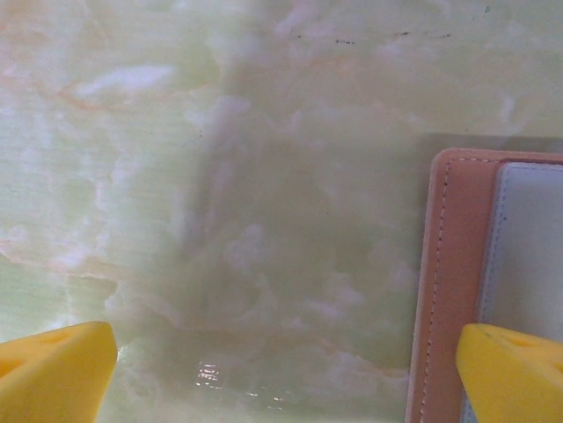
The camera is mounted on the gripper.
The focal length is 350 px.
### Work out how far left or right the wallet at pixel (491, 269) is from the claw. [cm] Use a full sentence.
Relative to the jaws, the side-to-side position of the wallet at pixel (491, 269) is 5.5 centimetres to the right.

